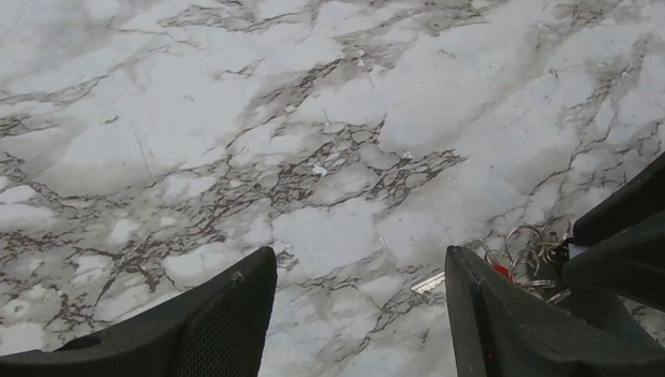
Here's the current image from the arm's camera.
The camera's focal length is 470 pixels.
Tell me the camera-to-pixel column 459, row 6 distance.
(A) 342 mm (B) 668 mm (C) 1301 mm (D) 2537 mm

A

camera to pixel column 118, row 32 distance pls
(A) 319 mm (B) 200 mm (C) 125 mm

A

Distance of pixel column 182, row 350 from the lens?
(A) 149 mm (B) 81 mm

B

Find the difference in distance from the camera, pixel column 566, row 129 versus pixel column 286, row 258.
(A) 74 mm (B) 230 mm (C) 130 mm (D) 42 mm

D

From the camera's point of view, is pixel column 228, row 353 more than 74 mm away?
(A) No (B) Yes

B

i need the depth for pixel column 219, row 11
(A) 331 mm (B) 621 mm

A

